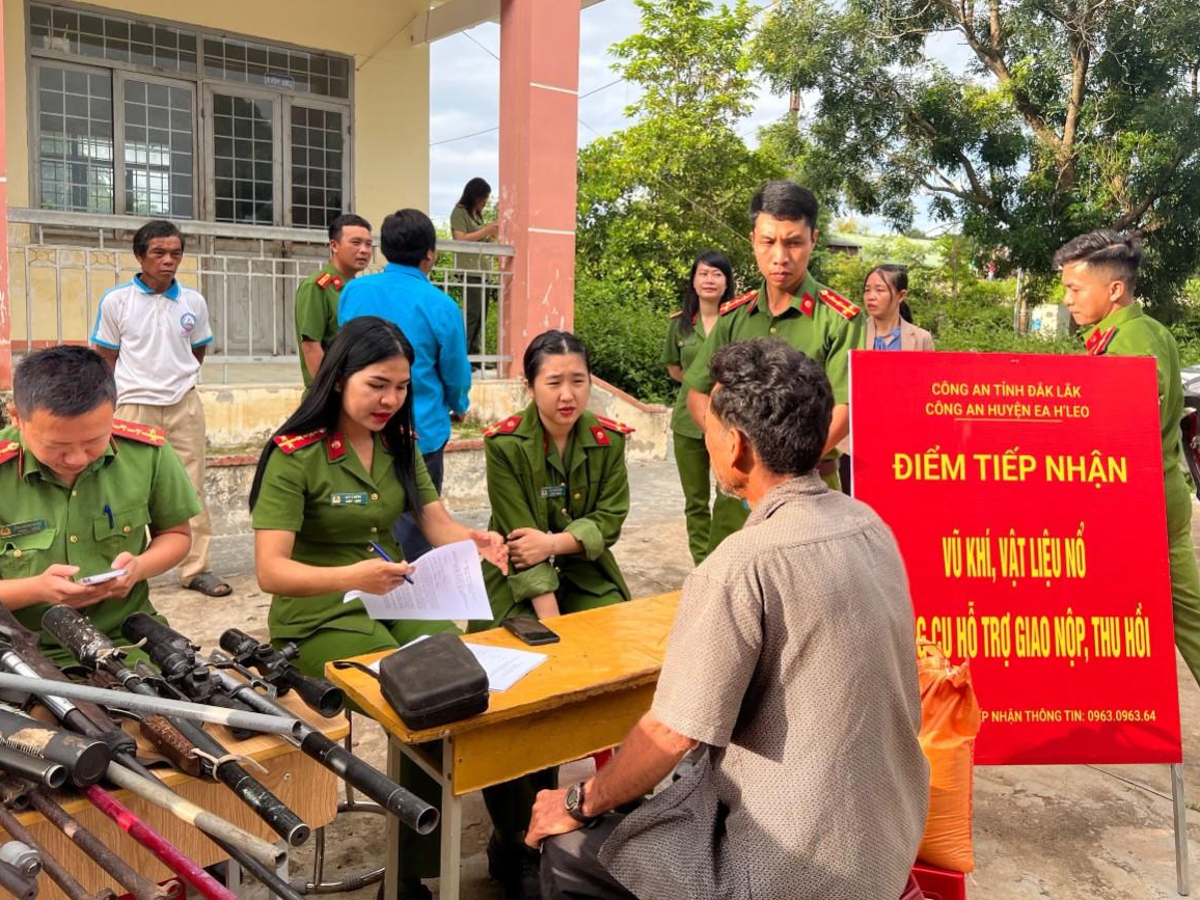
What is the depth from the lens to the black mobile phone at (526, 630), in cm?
250.4
